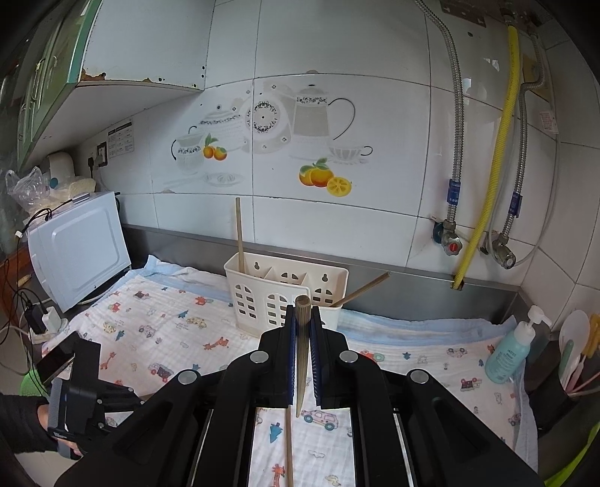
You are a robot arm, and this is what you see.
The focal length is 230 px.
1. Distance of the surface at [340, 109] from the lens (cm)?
34.2 cm
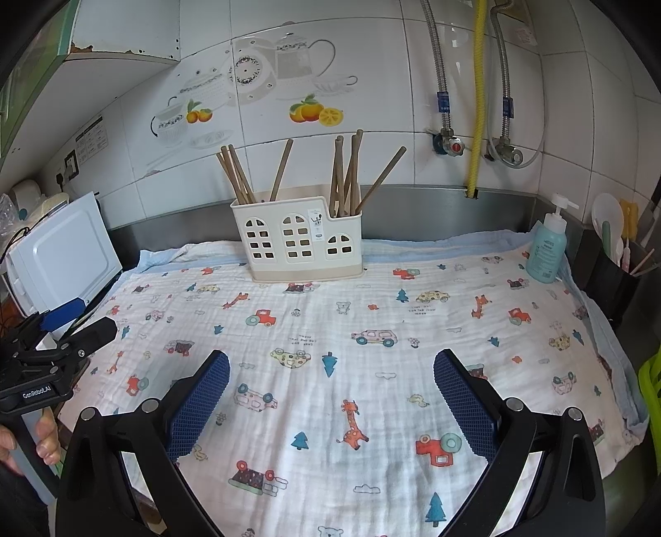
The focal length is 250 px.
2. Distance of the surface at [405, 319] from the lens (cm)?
32.3 cm
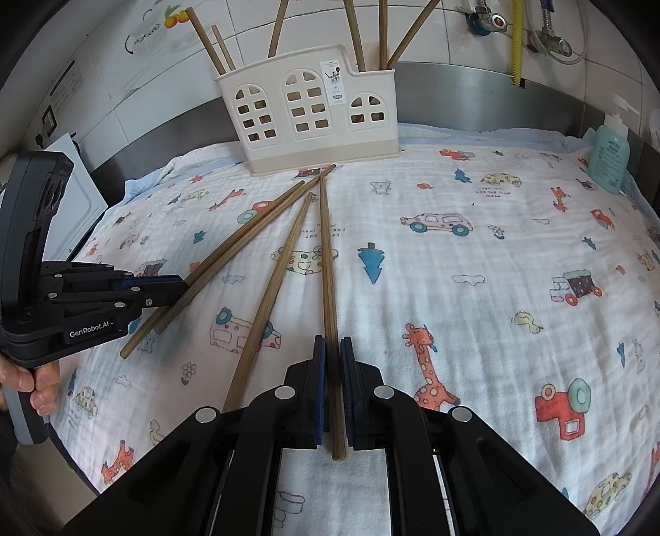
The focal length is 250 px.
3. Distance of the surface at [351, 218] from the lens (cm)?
19.7 cm
